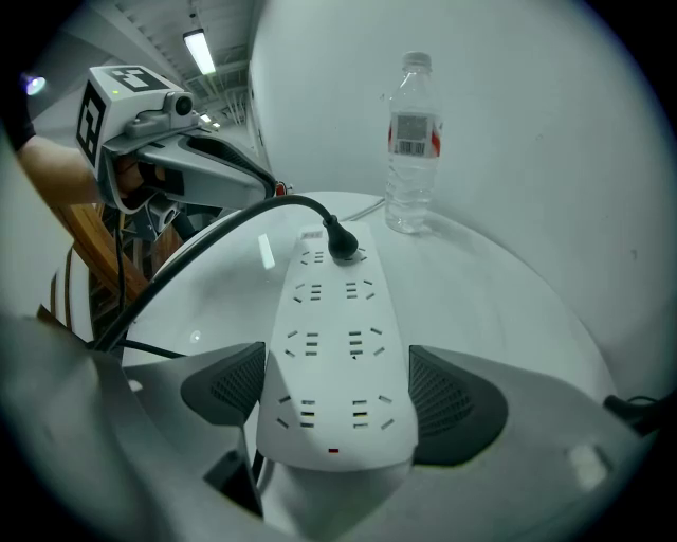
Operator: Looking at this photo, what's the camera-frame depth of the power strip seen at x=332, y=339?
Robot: From the viewpoint of this photo, the power strip seen at x=332, y=339 is 10.2 centimeters away.
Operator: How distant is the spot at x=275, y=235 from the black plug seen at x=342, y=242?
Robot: The straight-line distance between the black plug seen at x=342, y=242 and the spot at x=275, y=235 is 16.4 centimeters.
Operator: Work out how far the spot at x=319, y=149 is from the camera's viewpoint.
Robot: The spot at x=319, y=149 lies at roughly 61.7 centimeters from the camera.
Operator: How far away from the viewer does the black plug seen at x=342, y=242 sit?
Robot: The black plug seen at x=342, y=242 lies at roughly 13.6 centimeters from the camera.
